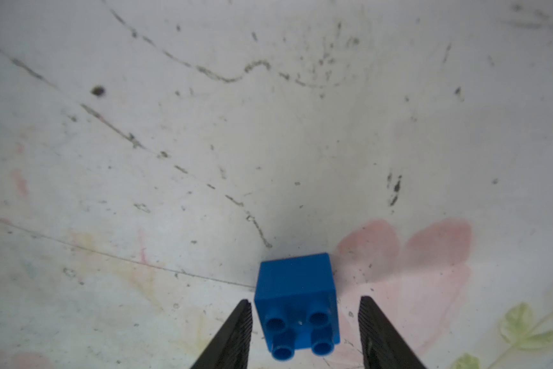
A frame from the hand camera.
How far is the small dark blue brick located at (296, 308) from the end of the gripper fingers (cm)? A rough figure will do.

1 centimeter

